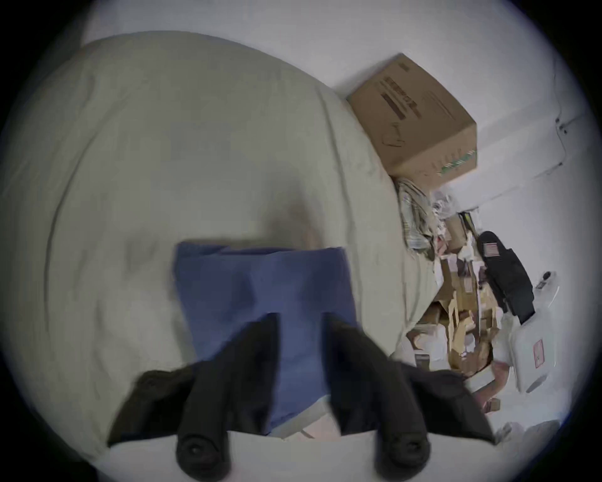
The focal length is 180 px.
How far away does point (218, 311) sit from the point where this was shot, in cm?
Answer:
15.3 centimetres.
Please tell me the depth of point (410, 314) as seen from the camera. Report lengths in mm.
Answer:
431 millimetres.
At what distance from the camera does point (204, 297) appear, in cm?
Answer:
15.0 centimetres.
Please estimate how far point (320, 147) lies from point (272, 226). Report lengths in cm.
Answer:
27.2 centimetres.
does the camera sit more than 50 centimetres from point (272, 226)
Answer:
No.
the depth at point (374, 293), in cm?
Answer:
34.5 centimetres.
